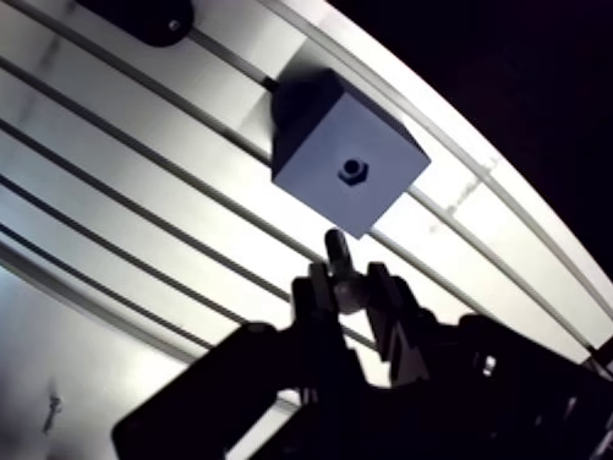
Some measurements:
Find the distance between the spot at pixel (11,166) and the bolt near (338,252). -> 31.4 centimetres
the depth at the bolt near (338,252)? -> 19.3 centimetres
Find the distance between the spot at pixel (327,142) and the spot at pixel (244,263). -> 16.7 centimetres
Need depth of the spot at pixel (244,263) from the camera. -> 41.1 centimetres
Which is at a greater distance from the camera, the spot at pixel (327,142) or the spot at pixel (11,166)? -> The spot at pixel (11,166)
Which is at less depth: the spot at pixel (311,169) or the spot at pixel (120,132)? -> The spot at pixel (311,169)
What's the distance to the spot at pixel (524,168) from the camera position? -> 37.9 centimetres
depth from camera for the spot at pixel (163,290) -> 42.2 centimetres
